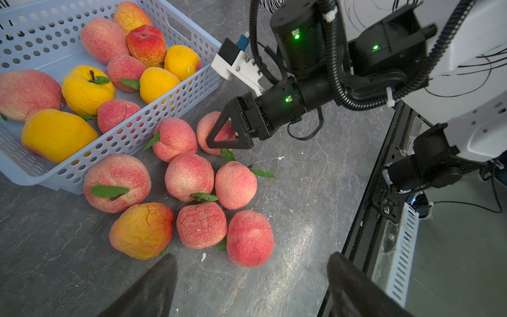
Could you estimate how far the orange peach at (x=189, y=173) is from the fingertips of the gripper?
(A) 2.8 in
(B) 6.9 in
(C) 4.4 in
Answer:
B
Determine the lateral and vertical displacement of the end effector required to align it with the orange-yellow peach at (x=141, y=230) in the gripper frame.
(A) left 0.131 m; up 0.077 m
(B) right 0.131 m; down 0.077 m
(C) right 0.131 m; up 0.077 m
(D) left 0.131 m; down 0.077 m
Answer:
D
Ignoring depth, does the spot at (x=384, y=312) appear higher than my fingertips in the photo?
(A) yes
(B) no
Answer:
B
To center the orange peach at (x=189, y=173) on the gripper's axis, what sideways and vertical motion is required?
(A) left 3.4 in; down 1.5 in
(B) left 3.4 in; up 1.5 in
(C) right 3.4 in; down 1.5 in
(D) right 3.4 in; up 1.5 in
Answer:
A
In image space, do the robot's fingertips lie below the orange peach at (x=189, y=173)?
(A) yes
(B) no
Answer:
A
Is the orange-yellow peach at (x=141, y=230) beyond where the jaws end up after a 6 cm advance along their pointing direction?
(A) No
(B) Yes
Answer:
B
